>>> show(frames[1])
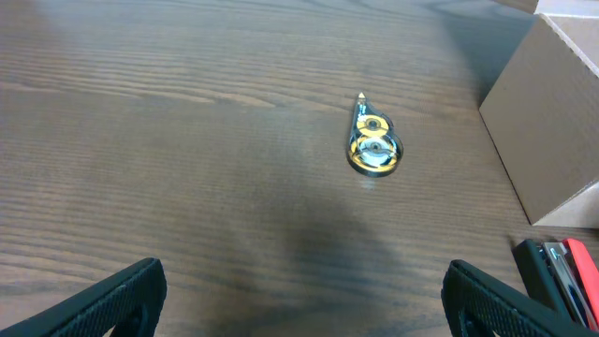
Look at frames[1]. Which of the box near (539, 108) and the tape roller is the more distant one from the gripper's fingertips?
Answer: box
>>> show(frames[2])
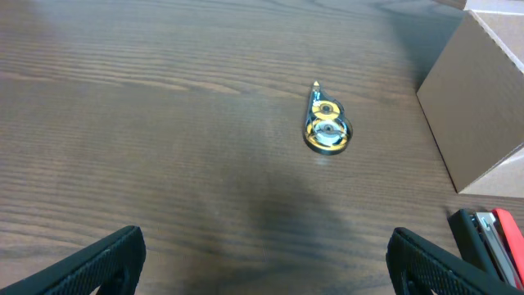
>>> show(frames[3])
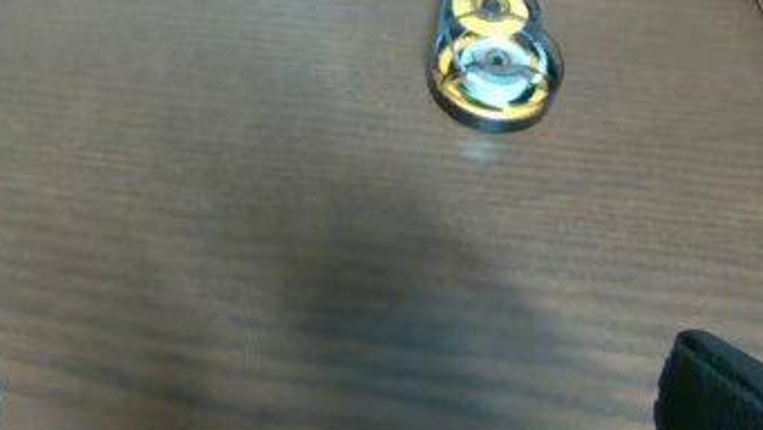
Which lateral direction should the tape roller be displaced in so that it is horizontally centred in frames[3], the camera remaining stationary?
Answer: left
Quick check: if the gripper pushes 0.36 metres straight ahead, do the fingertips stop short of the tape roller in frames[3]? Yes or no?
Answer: no
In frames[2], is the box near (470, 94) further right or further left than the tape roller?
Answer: right
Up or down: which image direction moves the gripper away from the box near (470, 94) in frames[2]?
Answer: down
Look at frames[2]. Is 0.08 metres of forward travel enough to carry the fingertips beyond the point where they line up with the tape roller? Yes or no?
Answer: no
